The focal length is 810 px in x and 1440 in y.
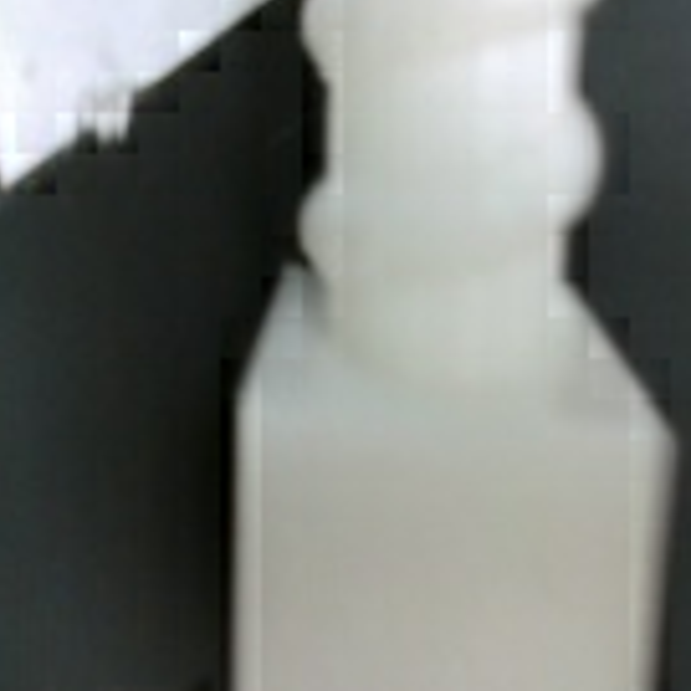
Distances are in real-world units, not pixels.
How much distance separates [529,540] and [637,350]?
0.037m

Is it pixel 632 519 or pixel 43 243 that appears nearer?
pixel 632 519

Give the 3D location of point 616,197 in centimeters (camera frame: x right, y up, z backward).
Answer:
(2.8, 0.9, -8.2)

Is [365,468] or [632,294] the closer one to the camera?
[365,468]

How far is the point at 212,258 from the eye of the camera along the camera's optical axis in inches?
3.33

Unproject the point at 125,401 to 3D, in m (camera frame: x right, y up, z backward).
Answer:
(-0.023, -0.003, -0.087)

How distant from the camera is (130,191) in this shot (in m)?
0.084

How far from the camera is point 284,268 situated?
84 millimetres

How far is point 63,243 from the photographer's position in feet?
0.279

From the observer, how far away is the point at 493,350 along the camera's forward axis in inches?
2.23

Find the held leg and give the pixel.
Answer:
(437, 555)

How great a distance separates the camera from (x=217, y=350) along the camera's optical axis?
86 mm

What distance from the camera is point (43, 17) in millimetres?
82

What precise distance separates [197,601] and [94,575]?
0.011 m

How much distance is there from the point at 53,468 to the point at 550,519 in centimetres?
5.7

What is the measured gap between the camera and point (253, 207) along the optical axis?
84mm
